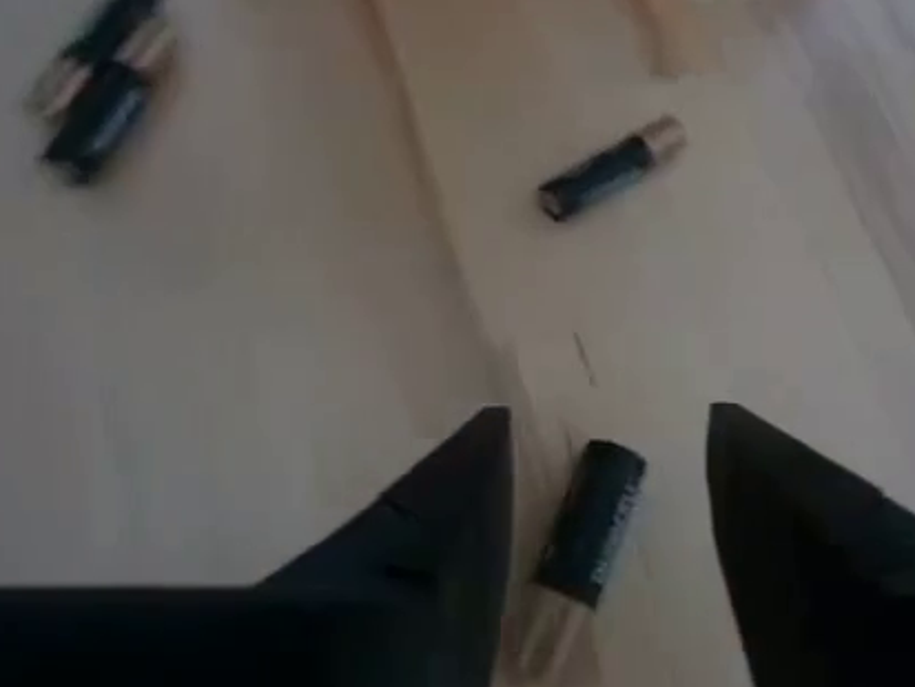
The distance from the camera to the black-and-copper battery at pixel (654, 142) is 7.4 in.
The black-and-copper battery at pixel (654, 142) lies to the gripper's right.
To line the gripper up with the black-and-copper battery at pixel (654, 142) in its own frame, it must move 1.2 in up.
